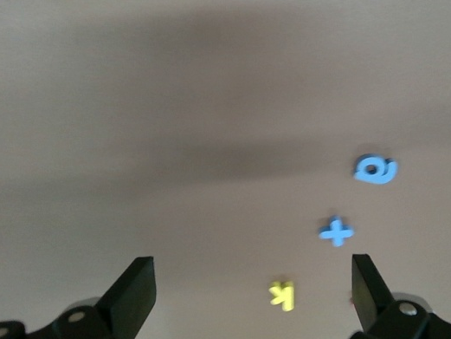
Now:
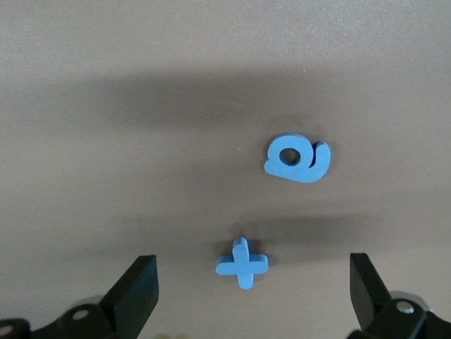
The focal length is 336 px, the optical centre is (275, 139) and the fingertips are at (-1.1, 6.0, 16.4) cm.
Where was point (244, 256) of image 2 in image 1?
[338, 227]
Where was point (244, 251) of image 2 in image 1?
[338, 224]
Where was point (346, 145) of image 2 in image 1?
[407, 160]
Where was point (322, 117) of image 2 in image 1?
[390, 144]
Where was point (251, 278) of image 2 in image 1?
[341, 240]
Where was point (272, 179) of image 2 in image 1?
[358, 182]
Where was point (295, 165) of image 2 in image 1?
[374, 174]
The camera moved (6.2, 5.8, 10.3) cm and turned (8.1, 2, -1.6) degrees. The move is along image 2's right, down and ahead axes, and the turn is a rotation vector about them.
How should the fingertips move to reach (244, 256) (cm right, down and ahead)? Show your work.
Match in image 1: (338, 227)
Lens distortion: small
Corrected for the turn = (338, 227) rotated by (-8.1, -2, 1.6) degrees = (325, 281)
Shift in x = 325 - 244 = 81 px
Pixels from centre = 325 - 275 = 50 px
Depth = (focal length * move right - pixels from centre * move ahead) / shift = (336 * 6.2 - 50 * 10.3) / 81 = (2083.2 - 515) / 81 = 1568.2 / 81 = 19.4 cm
Right of the camera = (x - centre x) * depth / focal length = (244 - 275) * 19.4 / 336 = -1.8 cm
Down from the camera = (y - centre y) * depth / focal length = (256 - 139) * 19.4 / 336 = 6.8 cm
Offset = (right, down, depth) - fingertips = (-1.8, 6.8, 19.4) - (-1.1, 6.0, 16.4) = (-0.7, 0.8, 3.0) cm
If I closed now, would that point be between the fingertips? no
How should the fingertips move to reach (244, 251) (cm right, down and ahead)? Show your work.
Match in image 1: (338, 224)
Lens distortion: small
Corrected for the turn = (338, 224) rotated by (-8.1, -2, 1.6) degrees = (325, 278)
Shift in x = 325 - 244 = 81 px
Pixels from centre = 325 - 275 = 50 px
Depth = (focal length * move right - pixels from centre * move ahead) / shift = (336 * 6.2 - 50 * 10.3) / 81 = (2083.2 - 515) / 81 = 1568.2 / 81 = 19.4 cm
Right of the camera = (x - centre x) * depth / focal length = (244 - 275) * 19.4 / 336 = -1.8 cm
Down from the camera = (y - centre y) * depth / focal length = (251 - 139) * 19.4 / 336 = 6.5 cm
Offset = (right, down, depth) - fingertips = (-1.8, 6.5, 19.4) - (-1.1, 6.0, 16.4) = (-0.7, 0.5, 3.0) cm
If I closed now, would that point be between the fingertips? no
